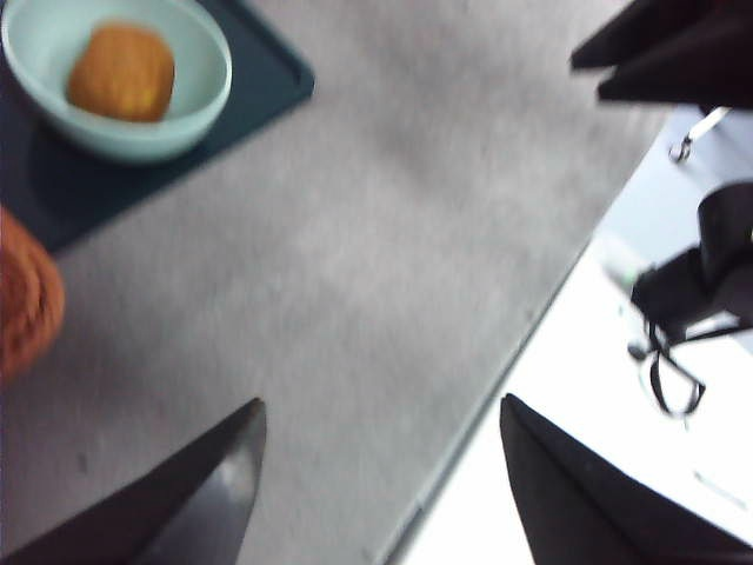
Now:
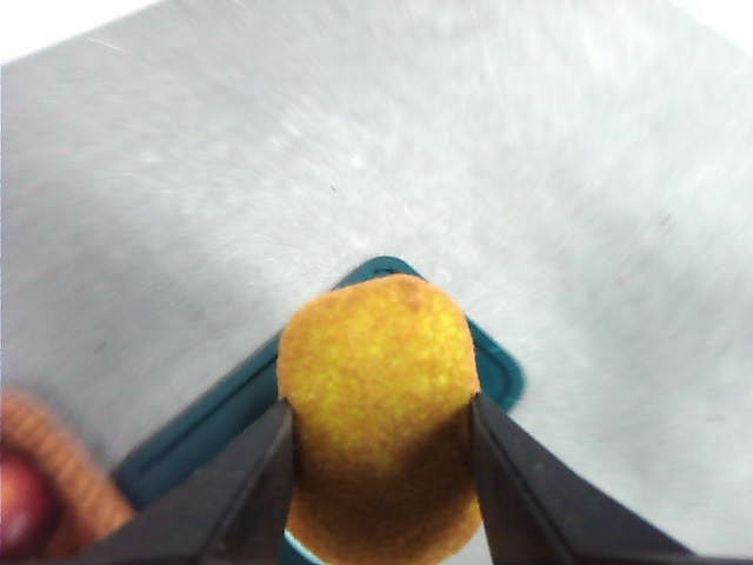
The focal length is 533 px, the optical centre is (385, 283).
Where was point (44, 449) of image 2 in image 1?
out of view
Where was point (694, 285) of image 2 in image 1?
[482, 62]
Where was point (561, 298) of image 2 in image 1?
[361, 41]
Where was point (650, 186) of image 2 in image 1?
out of view
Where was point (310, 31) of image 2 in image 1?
out of view
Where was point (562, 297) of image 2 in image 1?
[362, 41]
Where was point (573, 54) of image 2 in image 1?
out of view
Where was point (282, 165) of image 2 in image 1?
out of view
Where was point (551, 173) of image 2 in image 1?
out of view
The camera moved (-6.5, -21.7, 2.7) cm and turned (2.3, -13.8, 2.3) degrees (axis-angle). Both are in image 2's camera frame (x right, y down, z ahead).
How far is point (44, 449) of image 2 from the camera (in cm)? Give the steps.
In image 1: out of view, so can't triangulate
Depth by eye ≈ 28.4 cm
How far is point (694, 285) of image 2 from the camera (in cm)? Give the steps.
In image 1: (482, 62)
Lens distortion: small
Without the rotation = (482, 62) rotated by (-2.3, 13.8, -2.3) degrees = (611, 65)
Disparity in y = 65 - 285 = -220 px
Pixels from centre = 65 - 283 = -218 px
Depth = (focal length × move down - pixels from centre × move ahead) / disparity = (533 × (-21.7) - (-218) × 2.7) / (-220) = (-11566.1 - (-588.6)) / (-220) = -10977.5 / (-220) = 49.9 cm
